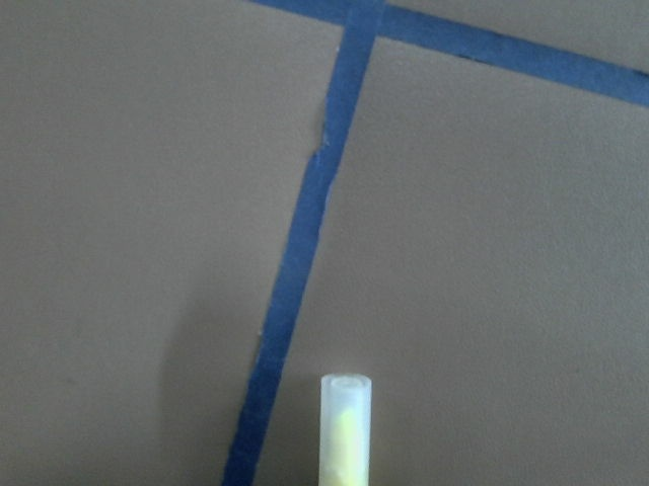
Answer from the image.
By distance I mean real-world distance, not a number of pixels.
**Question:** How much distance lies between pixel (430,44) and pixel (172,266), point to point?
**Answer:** Approx. 11.0 cm.

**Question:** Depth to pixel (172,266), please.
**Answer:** Approx. 15.5 cm.

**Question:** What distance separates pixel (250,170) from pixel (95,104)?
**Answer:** Approx. 5.5 cm.

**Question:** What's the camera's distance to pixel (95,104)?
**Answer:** Approx. 15.3 cm.

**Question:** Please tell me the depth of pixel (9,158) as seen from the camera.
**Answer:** Approx. 15.5 cm.

